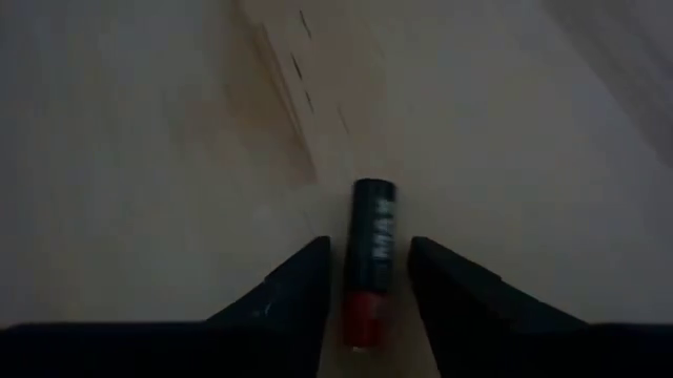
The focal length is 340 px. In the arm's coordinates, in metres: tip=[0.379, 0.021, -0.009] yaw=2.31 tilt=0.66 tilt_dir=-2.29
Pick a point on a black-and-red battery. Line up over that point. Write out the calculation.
Black-and-red battery: at (368, 269)
Where the gripper would land: (372, 248)
Offset right in the picture ≈ -0.002 m
Offset up in the picture ≈ -0.008 m
Picture right, in the arm's axes = (cos(yaw), sin(yaw)) = (cos(2.31), sin(2.31)) = (-0.674, 0.739)
Picture up, in the arm's axes = (-sin(yaw), cos(yaw)) = (-0.739, -0.674)
Move = offset right × picture right + offset up × picture up = -0.002 × (-0.674, 0.739) + (-0.008) × (-0.739, -0.674) = (0.007, 0.004) m
Target = tip + move = (0.379, 0.021) + (0.007, 0.004) = (0.386, 0.025) m
Length of the move = √(0.007² + 0.004²) = 0.008 m
Lined up before moving (within 0.02 m)? 0.008 < 0.02, so yes
